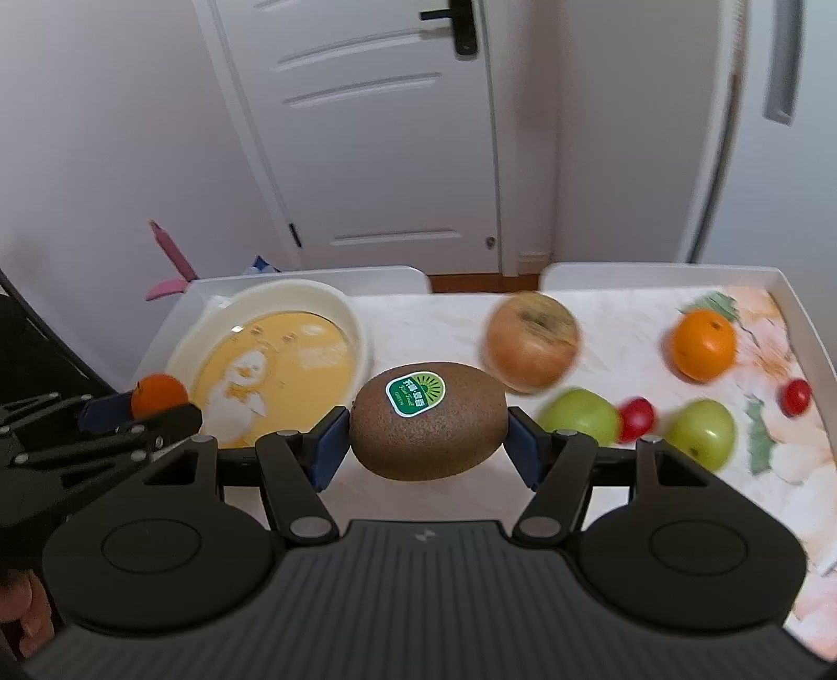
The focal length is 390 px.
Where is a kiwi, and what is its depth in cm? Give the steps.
Pixel: (422, 421)
Endpoints: (350, 429), (507, 412)
Span in pixels = √((507 - 350)² + (429 - 412)²) = 158 px
Physical span ≈ 5.2 cm
Depth = focal length × physical span / span in pixels = 390 × 5.2 / 158 = 12.8 cm
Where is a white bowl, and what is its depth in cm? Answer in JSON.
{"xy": [318, 298], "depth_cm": 35.7}
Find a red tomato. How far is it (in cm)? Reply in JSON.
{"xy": [637, 411], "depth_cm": 23.7}
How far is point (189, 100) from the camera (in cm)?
84.9
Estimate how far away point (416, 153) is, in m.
1.145
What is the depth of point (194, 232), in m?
0.961
